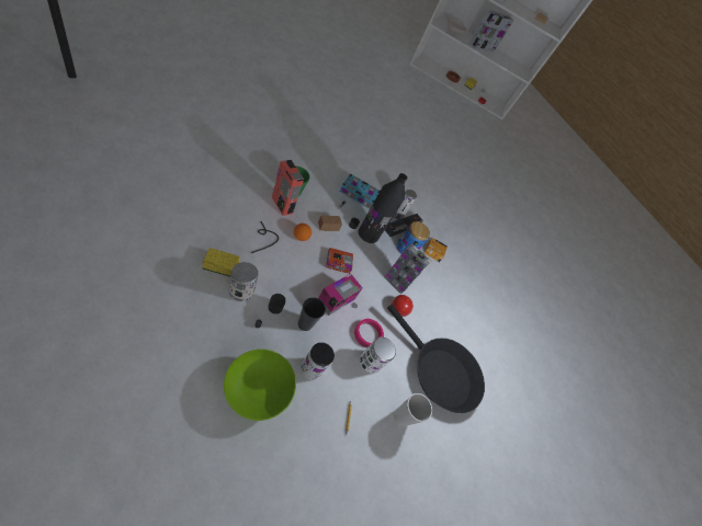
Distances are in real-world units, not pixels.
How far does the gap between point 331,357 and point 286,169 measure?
645 mm

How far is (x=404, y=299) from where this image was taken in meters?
1.236

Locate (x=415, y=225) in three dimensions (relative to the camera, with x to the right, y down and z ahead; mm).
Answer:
(240, -142, 1384)

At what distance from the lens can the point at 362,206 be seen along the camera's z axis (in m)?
1.530

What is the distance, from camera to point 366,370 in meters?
1.112

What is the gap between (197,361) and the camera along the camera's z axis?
3.202 feet

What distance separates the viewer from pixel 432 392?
1.150 m

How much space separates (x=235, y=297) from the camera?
1093mm

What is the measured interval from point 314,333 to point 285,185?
51.4 cm

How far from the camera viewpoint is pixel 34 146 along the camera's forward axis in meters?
1.173

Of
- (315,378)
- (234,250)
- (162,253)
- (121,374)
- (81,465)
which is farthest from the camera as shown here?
(234,250)

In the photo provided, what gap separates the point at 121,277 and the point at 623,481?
1681 mm

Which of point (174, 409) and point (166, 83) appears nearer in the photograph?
point (174, 409)

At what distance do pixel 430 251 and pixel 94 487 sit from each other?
1218mm

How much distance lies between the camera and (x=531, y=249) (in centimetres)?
175.9

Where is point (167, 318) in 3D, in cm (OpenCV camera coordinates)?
(-50.3, 15.2, 101.1)

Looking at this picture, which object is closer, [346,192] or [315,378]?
[315,378]
